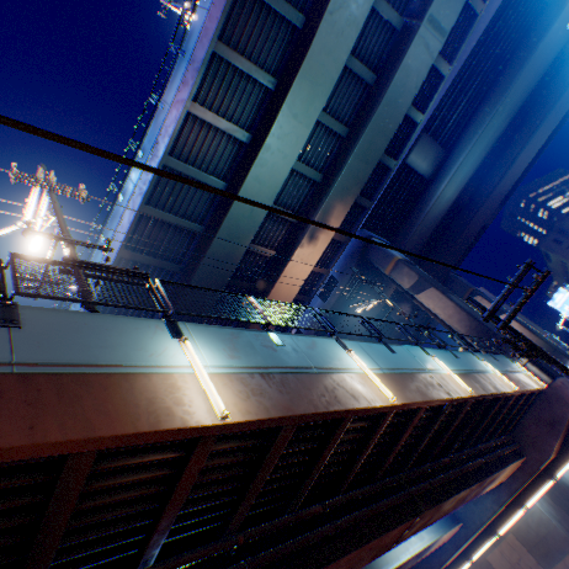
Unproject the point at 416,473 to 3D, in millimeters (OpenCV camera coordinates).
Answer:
(4560, 6481, 12944)

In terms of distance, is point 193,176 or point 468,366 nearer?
point 468,366

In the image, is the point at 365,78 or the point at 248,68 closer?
the point at 248,68

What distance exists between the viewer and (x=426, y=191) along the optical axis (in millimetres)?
31113

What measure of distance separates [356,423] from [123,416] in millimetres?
6005

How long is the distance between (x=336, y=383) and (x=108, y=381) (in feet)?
16.1

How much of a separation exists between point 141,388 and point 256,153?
620 inches

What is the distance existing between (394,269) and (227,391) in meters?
23.0

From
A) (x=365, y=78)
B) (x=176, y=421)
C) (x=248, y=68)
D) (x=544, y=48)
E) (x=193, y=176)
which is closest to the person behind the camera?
(x=176, y=421)

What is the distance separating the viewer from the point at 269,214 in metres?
23.8

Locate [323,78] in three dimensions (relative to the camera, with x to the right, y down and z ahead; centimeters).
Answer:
(191, -972, 1878)

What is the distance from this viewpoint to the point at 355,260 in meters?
29.7

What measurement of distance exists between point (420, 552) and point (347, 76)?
81.2 feet

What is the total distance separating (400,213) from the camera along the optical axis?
104 feet

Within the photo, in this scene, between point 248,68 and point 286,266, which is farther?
point 286,266

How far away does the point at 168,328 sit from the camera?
7.54 m

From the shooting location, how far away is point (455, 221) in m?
35.8

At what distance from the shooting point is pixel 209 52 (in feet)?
56.9

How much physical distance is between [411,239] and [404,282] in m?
6.34

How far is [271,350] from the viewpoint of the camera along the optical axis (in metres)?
8.71

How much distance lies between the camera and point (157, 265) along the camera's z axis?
71.3 ft

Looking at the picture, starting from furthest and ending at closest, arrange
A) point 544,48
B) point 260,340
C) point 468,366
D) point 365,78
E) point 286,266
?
point 544,48, point 286,266, point 365,78, point 468,366, point 260,340

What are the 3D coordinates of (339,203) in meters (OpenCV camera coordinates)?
(3.41, -4.88, 23.83)
